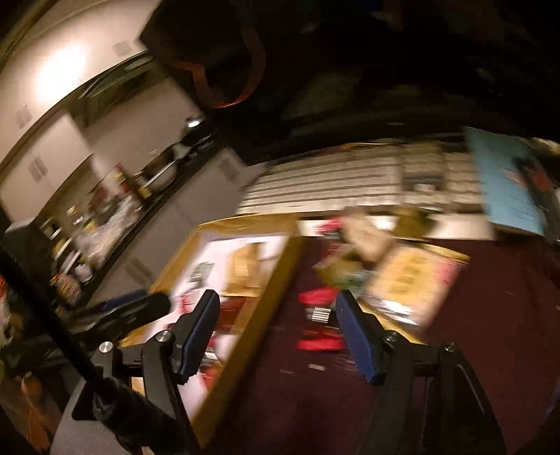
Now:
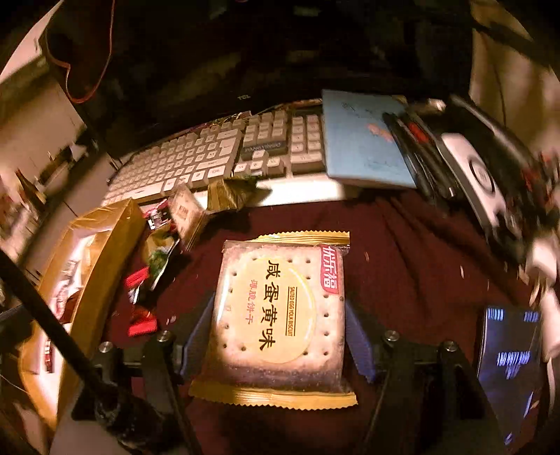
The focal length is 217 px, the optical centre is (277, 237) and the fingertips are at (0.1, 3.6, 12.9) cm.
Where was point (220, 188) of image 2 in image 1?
[411, 218]
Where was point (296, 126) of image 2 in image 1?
[451, 163]
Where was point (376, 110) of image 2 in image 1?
[508, 153]
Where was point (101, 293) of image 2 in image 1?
[268, 306]
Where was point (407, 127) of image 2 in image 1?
[532, 172]
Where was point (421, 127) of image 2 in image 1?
[541, 173]
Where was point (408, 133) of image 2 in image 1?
[532, 179]
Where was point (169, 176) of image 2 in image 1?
[330, 196]
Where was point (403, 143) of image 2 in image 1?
[532, 192]
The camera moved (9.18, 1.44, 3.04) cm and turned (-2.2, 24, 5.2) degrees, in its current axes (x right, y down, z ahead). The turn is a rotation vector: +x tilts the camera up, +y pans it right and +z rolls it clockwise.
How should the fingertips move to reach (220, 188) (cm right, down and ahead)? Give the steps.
Same point in image 1: (411, 218)
Lens distortion: too large to triangulate
Depth by eye ≈ 20.2 cm
Right of the camera ≈ -5.5 cm
Down from the camera ≈ -4.7 cm
Offset = (right, down, depth) - fingertips = (-5.5, -4.7, 20.2) - (0.1, 3.6, 12.9) = (-5.6, -8.3, 7.3) cm
Between the fingers? no
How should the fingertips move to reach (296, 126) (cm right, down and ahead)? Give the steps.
Same point in image 1: (451, 163)
Lens distortion: too large to triangulate
Depth by eye ≈ 24.1 cm
Right of the camera ≈ 2.4 cm
Down from the camera ≈ -13.6 cm
Offset = (right, down, depth) - fingertips = (2.4, -13.6, 24.1) - (0.1, 3.6, 12.9) = (2.3, -17.2, 11.2) cm
Between the fingers? no
